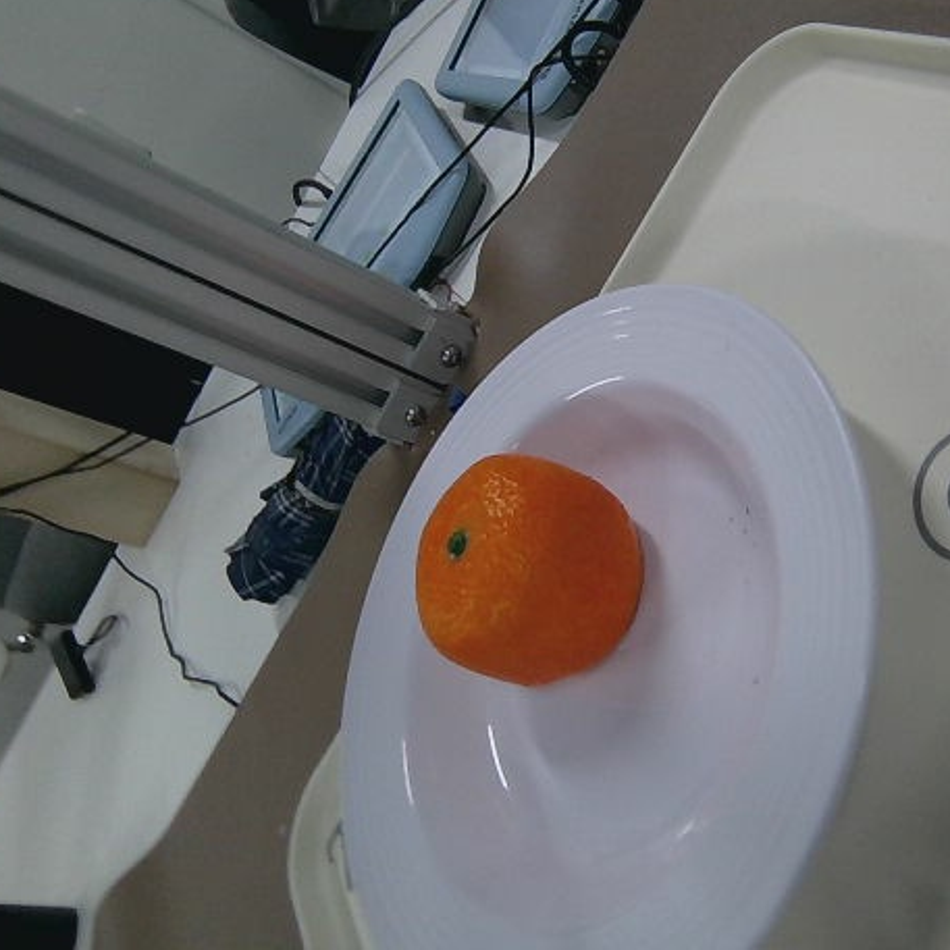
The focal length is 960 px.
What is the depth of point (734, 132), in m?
0.350
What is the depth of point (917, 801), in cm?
21.8
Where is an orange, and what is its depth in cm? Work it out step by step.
Position in the image: (531, 564)
Edge pixels: (493, 677), (564, 466)
Span in pixels = √((564 − 493)² + (677 − 466)²) = 223 px
Physical span ≈ 6.6 cm
Depth = focal length × physical span / span in pixels = 960 × 6.6 / 223 = 28.4 cm
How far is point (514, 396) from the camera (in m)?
0.336
